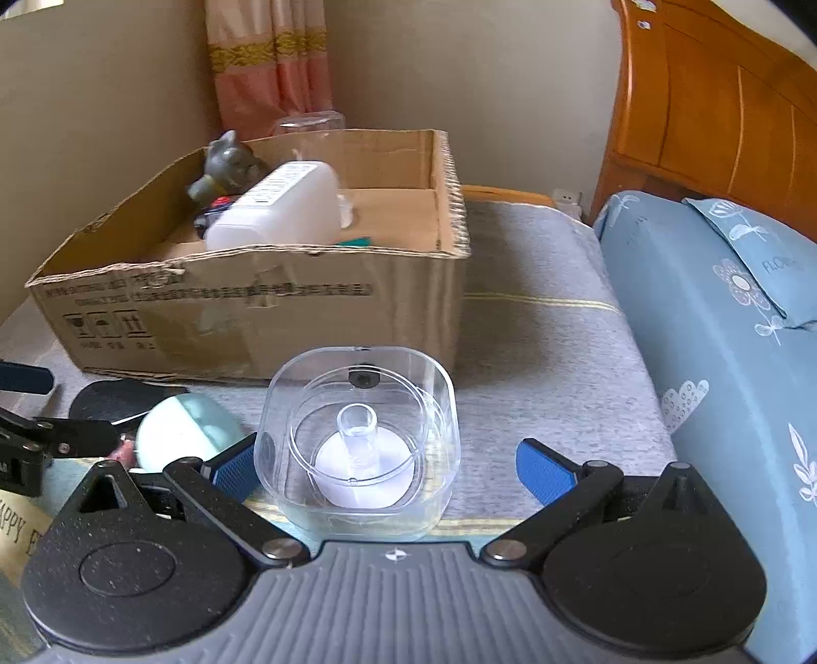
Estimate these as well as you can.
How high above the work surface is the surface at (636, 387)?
It's 0.000 meters up.

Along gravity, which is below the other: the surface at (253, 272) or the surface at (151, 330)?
The surface at (151, 330) is lower.

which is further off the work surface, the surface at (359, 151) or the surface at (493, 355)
The surface at (359, 151) is higher.

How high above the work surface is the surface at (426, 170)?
It's 0.030 meters up.

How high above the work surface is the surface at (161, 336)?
It's 0.035 meters up.

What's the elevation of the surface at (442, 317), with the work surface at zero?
Its height is 0.052 meters.

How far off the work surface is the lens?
The camera is at 0.151 meters.

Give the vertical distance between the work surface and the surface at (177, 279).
It's 0.070 meters up.

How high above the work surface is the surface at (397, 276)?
Its height is 0.070 meters.

